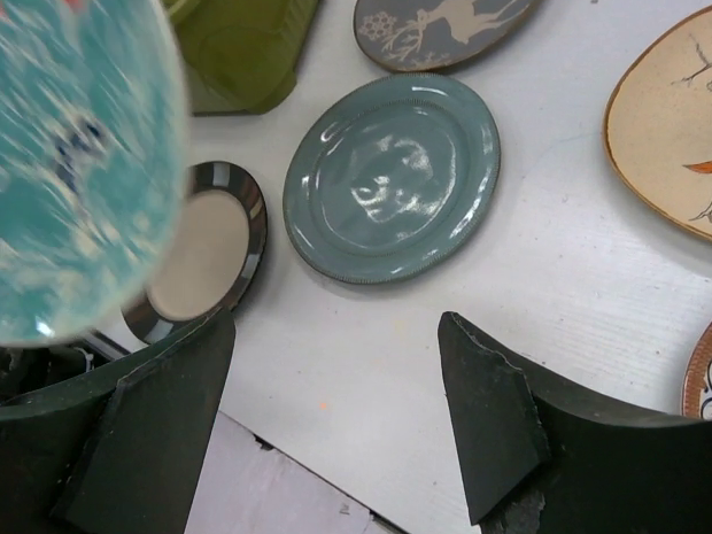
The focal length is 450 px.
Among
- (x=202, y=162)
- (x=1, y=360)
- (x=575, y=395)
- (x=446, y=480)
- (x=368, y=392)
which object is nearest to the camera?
(x=575, y=395)

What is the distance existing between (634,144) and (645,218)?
0.056 m

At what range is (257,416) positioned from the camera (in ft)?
1.391

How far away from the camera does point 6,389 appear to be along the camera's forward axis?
0.441 metres

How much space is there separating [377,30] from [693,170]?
34.3cm

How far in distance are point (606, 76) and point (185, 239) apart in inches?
18.22

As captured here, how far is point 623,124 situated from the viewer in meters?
0.338

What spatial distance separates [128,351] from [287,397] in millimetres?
246

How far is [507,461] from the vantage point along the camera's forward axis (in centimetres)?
8.6

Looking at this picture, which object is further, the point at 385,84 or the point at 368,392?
the point at 385,84

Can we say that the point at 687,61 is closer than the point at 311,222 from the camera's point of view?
Yes

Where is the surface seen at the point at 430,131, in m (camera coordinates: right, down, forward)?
(0.070, -0.129, 0.429)

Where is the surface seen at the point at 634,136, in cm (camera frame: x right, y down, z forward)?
(20.8, -9.8, 33.5)

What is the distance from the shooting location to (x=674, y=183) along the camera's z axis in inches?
12.45

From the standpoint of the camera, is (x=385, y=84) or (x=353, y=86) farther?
(x=353, y=86)

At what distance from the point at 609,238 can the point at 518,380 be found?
0.297 metres

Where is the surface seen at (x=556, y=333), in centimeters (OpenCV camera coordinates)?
(14.8, 4.9, 33.1)

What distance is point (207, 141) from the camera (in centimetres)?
59.5

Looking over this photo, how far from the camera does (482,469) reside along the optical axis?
0.102 meters

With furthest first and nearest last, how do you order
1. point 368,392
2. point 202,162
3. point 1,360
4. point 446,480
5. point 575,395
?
point 202,162 → point 1,360 → point 368,392 → point 446,480 → point 575,395

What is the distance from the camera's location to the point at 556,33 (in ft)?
1.351

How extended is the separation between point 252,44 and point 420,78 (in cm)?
18.9

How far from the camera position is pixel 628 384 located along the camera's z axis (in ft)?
0.987
